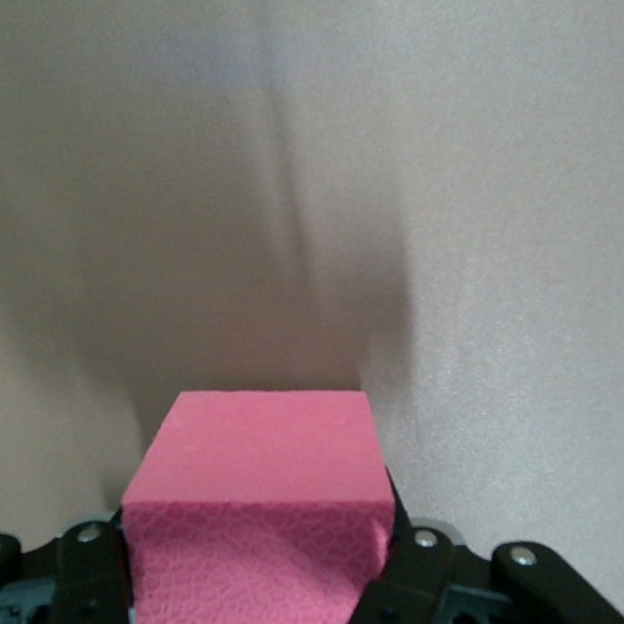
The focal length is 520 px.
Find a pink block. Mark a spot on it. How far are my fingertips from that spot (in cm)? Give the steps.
Where the fingertips would meet: at (271, 504), depth ≈ 16.4 cm
Pink block: at (259, 503), depth ≈ 10.9 cm
Ahead = object depth − fingertip depth = 10.9 − 16.4 = -5.5 cm
Right of the fingertips ≈ 0.1 cm
Down from the fingertips ≈ -2.1 cm
Distance = √(ahead² + right² + down²) = √((-5.5)² + 0.1² + (-2.1)²) = 5.9 cm
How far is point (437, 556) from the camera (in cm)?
10.8
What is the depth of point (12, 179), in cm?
16.3
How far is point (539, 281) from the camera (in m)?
0.16
